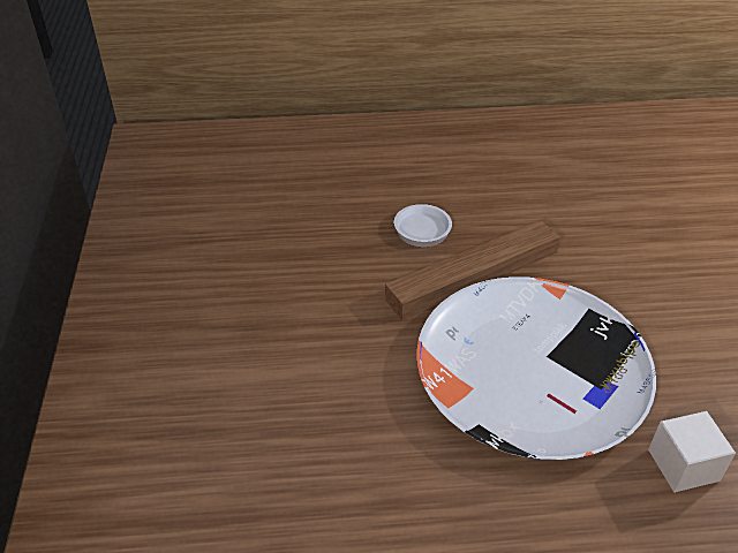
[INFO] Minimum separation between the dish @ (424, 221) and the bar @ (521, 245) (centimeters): 4.0
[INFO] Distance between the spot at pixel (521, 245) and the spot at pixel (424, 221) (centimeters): 11.7
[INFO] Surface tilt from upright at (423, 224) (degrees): 90
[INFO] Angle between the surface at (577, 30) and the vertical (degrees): 0
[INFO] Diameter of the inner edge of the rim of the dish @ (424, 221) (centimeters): 5.7
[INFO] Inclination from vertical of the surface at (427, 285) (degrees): 90
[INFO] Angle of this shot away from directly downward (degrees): 46
